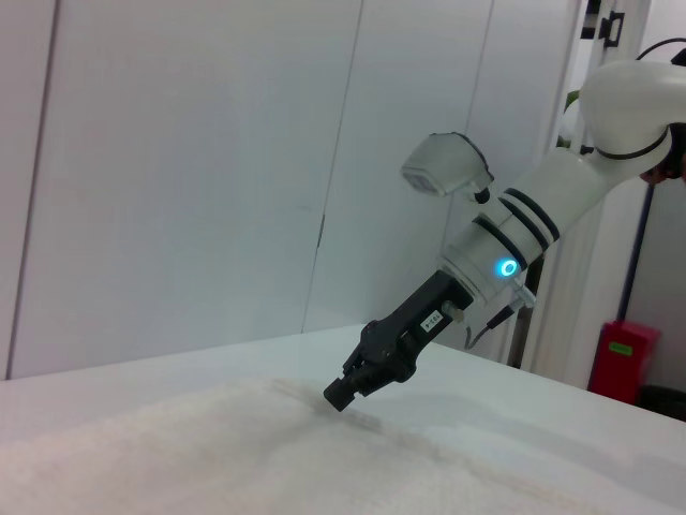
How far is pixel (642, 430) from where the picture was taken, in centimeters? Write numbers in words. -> Sixty-eight centimetres
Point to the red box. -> (623, 355)
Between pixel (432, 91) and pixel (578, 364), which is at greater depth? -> Pixel (578, 364)
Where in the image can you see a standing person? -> Standing person not visible
